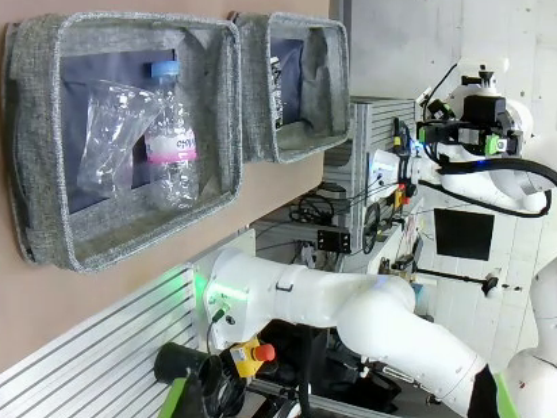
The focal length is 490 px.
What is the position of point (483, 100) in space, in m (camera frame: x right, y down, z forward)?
(0.293, -0.162, 0.660)

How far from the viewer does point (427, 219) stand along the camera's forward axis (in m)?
2.894

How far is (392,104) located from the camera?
6.992ft

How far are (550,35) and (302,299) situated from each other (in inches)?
119.86

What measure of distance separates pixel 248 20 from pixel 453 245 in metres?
2.525

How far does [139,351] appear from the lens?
2.685 ft

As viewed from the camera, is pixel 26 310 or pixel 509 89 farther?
pixel 509 89

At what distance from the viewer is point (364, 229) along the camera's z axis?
2.066m

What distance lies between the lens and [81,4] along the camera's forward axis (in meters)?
0.442

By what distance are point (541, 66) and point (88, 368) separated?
3.349 meters

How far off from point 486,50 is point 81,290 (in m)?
3.347

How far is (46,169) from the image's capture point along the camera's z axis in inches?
14.70

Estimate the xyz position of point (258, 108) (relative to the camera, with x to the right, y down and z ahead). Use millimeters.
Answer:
(-28, -141, 681)

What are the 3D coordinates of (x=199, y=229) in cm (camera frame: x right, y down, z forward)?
(-11.2, 2.8, 69.1)

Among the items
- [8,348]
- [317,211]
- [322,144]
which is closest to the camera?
[8,348]

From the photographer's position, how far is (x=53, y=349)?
2.082 feet

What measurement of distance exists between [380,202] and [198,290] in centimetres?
133.2

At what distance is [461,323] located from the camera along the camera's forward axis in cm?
362.8

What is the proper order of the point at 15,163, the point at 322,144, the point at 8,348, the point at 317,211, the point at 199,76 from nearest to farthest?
the point at 15,163, the point at 8,348, the point at 199,76, the point at 322,144, the point at 317,211

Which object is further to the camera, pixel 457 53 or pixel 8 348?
pixel 457 53

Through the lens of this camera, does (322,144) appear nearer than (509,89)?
Yes

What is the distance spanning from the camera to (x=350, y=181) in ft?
6.268

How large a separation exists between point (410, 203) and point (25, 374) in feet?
6.872
